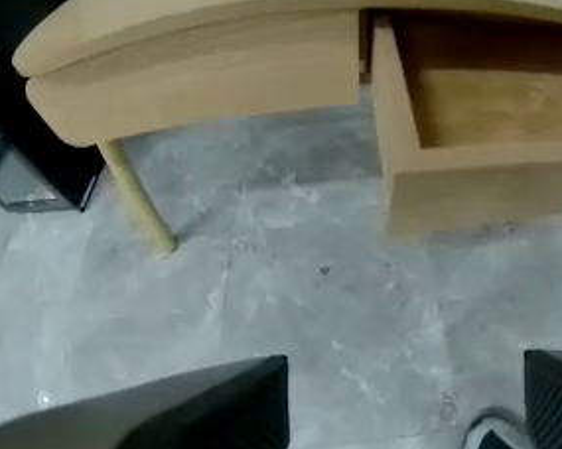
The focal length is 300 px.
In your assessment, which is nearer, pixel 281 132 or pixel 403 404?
pixel 403 404

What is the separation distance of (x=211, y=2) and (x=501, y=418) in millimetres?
670

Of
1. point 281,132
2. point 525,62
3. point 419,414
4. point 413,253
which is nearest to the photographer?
point 525,62

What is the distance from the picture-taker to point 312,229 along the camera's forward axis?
62.6cm

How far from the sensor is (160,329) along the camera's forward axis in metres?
0.61

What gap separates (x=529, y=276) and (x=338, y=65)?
0.53m

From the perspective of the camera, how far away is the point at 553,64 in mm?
242

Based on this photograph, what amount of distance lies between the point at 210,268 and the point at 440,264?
466mm

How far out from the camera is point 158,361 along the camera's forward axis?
0.58 m

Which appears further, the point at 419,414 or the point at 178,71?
the point at 419,414

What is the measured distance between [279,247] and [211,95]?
1.185 ft

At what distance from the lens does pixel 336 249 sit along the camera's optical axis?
1.932 feet

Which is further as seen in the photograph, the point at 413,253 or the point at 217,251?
the point at 217,251

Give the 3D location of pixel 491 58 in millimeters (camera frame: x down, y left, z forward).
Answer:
(-213, -245, 268)

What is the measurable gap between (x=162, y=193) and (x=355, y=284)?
0.54 meters

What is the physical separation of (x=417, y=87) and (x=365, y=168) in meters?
0.40

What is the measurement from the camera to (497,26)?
284 millimetres

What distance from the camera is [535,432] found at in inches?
2.24

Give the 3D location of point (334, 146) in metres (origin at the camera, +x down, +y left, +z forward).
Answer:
(-0.196, -0.126, 0.728)

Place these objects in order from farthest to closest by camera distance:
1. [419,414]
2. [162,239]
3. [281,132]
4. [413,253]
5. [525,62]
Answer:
[281,132] → [162,239] → [413,253] → [419,414] → [525,62]

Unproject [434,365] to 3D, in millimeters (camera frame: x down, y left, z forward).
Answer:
(247, -240, 430)

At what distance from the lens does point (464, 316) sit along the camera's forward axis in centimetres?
45.0

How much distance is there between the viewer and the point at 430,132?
25.2cm
